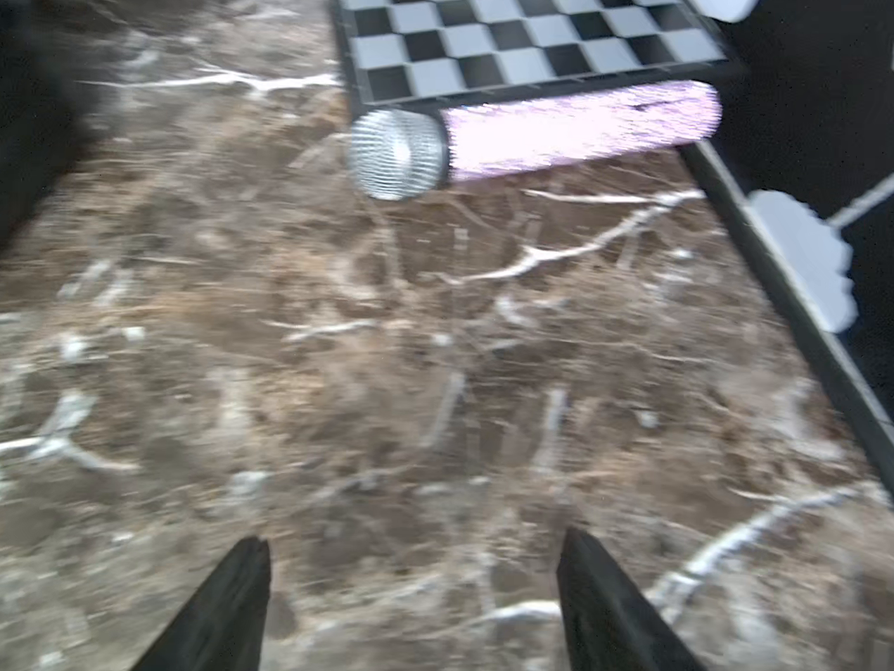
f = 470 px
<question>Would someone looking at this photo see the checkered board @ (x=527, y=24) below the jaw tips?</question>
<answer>no</answer>
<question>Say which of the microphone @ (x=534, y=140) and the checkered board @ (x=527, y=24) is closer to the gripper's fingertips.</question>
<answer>the microphone</answer>
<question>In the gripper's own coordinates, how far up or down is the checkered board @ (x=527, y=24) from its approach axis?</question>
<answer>9.2 cm up</answer>
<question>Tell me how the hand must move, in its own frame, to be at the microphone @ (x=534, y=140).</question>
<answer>7.5 cm right, then 3.2 cm up, then 23.2 cm forward</answer>
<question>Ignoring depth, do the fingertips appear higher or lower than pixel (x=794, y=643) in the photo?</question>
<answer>higher</answer>
